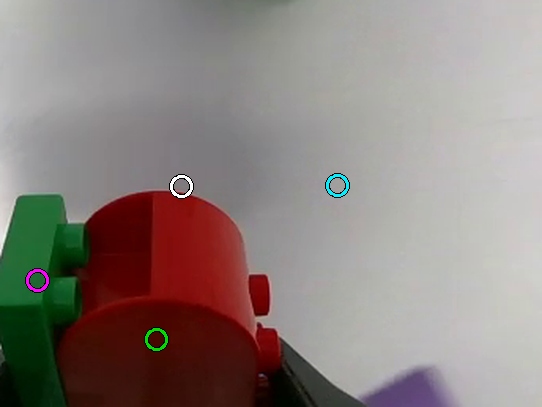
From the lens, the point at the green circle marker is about 109 millimeters away.
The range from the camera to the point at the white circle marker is 203 millimeters.
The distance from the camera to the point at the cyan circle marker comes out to 217 millimeters.
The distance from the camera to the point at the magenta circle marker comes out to 105 millimeters.
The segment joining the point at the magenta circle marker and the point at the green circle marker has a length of 24 millimeters.
